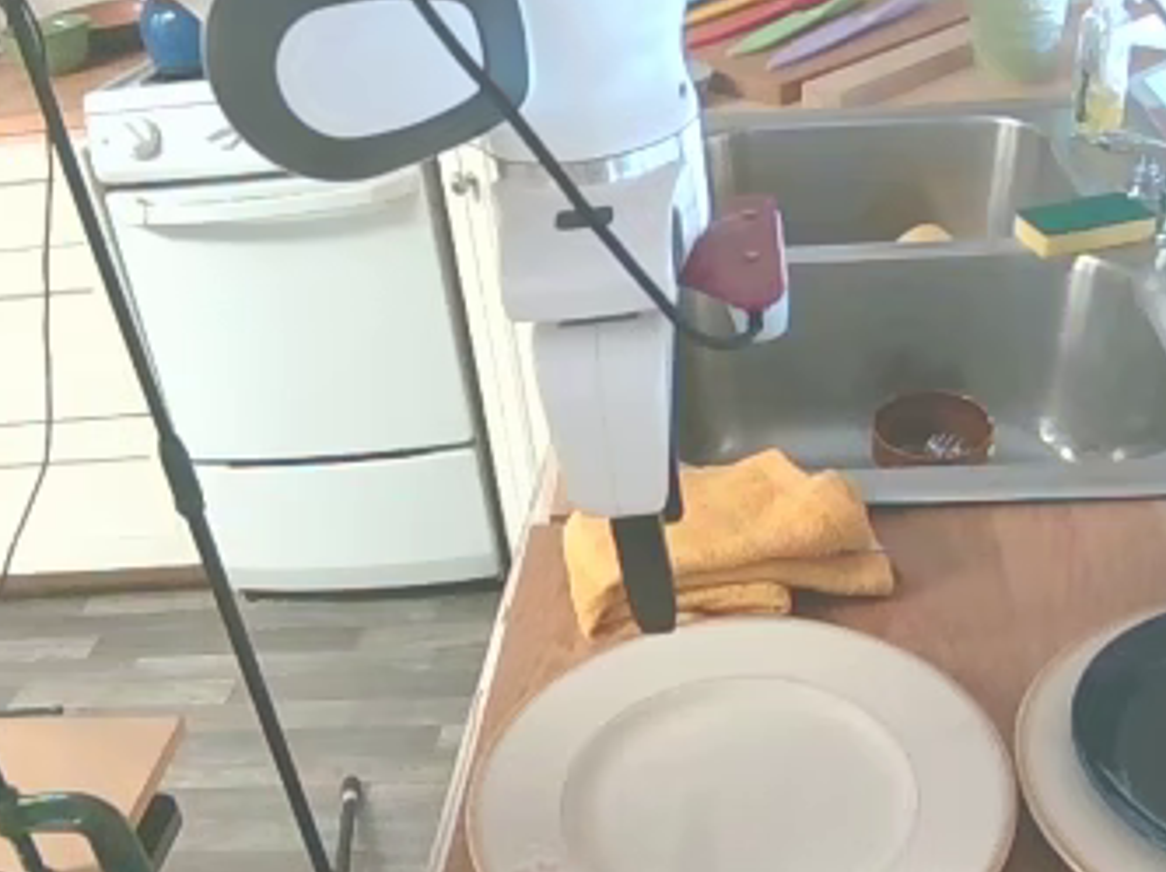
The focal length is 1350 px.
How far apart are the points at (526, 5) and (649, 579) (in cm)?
24.5
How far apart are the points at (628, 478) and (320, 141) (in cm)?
16.2
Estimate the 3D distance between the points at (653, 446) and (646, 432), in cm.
0.6
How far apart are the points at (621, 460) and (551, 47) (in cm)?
14.9
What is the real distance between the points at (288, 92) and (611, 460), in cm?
17.0
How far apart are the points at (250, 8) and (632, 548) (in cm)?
25.9
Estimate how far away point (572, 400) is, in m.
0.496
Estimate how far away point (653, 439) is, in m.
0.500
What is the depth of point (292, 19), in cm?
44.1
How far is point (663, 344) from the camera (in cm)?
49.1
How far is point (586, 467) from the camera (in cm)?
50.8
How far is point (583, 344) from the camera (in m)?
0.493
